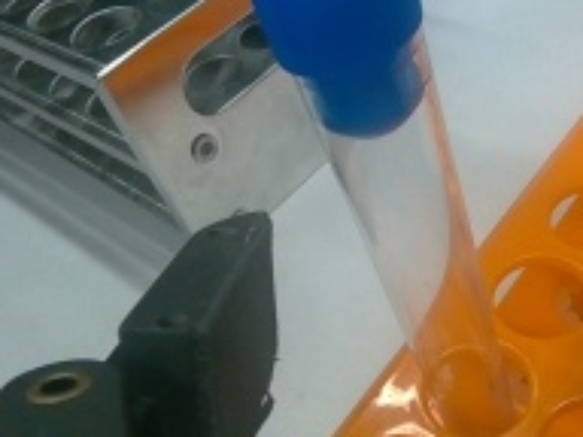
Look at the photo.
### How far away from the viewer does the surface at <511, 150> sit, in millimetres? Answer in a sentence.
Looking through the camera, the surface at <511, 150> is about 217 millimetres away.

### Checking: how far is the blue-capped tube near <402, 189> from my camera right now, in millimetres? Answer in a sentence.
Relative to the camera, the blue-capped tube near <402, 189> sits at a depth of 78 millimetres.

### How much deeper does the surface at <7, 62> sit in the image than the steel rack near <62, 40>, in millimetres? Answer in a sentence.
In this image, the surface at <7, 62> is behind the steel rack near <62, 40> by roughly 45 millimetres.

